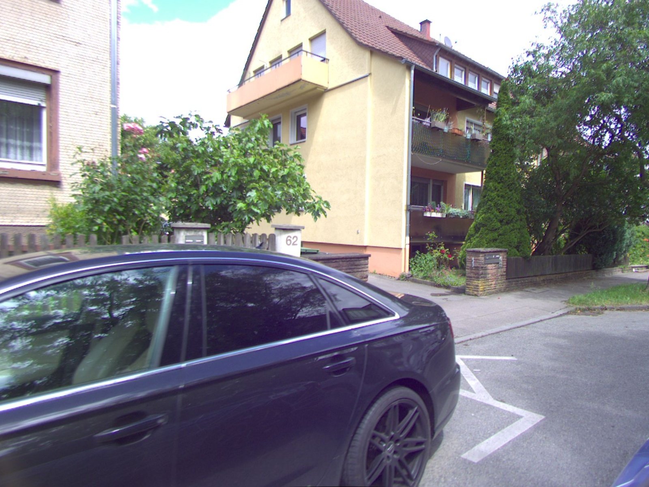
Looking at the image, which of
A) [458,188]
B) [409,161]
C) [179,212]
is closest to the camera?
[179,212]

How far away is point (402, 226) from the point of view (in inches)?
499

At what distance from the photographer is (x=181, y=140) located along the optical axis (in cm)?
962

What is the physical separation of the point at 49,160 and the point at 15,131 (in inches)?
27.9

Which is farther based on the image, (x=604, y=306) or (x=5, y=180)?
(x=604, y=306)

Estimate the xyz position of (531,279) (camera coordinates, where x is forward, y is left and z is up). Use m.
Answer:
(11.82, -6.18, -1.01)

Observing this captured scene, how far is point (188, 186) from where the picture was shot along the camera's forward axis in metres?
11.2

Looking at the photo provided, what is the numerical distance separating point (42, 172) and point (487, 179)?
11297mm

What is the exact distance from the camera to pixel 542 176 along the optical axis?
1400 cm

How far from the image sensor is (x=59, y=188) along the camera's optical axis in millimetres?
6855

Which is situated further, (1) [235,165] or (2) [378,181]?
(2) [378,181]

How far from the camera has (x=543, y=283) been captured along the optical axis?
1232 cm

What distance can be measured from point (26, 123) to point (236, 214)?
155 inches

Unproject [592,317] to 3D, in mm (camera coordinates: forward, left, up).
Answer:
(7918, -5383, -1431)

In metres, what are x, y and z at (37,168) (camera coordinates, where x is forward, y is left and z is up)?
(6.94, 4.83, 1.21)

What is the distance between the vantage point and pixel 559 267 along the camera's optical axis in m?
13.5

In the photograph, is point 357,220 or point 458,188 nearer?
point 357,220

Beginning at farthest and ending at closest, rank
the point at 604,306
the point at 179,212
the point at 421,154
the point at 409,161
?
the point at 409,161 → the point at 421,154 → the point at 179,212 → the point at 604,306

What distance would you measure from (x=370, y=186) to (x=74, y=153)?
887 centimetres

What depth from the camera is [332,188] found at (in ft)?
49.7

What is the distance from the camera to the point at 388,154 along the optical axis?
13.1m

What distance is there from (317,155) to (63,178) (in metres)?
10.1

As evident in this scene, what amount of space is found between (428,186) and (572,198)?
216 inches
